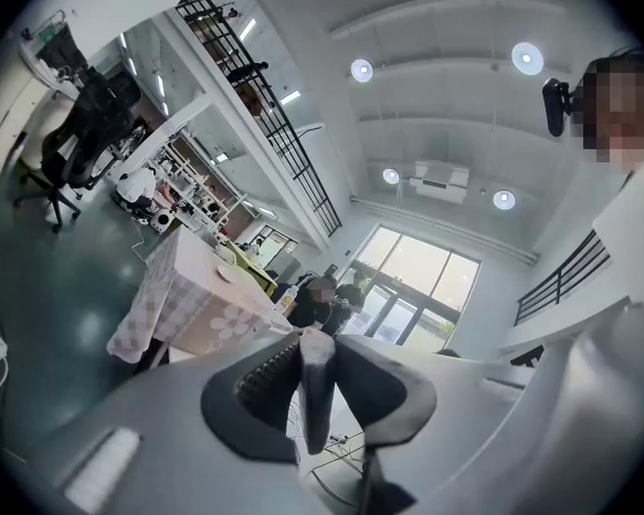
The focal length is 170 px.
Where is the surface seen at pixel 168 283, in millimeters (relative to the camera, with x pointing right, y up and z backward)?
(-475, -82, -405)

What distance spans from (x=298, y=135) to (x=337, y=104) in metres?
1.39

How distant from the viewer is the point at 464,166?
9.969ft

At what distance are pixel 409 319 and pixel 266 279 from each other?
369.0cm

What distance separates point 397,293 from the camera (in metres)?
4.36

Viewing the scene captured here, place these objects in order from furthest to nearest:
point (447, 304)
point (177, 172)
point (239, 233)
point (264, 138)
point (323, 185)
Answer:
point (239, 233)
point (323, 185)
point (447, 304)
point (264, 138)
point (177, 172)

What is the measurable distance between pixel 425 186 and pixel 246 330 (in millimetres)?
5317

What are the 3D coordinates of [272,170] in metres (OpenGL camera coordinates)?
(-1.114, 1.953, -3.409)

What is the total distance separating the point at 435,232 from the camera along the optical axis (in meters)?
4.53

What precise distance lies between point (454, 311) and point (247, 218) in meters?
7.40

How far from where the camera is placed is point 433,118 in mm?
2732

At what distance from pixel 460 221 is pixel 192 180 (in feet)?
21.55

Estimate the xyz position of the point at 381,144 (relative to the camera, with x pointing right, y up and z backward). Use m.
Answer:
(1.764, 3.332, -4.197)

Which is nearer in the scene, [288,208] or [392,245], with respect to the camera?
[288,208]

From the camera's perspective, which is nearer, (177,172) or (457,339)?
(177,172)

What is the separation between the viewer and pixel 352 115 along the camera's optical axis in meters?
3.99

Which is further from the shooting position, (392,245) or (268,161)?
(392,245)

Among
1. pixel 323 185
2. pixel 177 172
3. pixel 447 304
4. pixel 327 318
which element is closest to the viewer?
pixel 327 318

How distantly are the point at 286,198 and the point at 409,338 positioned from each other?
15.403ft

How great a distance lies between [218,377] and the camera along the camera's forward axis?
4.8 cm

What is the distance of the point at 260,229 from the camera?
6.20 metres

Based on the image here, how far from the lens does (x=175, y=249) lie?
1.764 ft

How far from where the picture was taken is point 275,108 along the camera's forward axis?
3038 mm
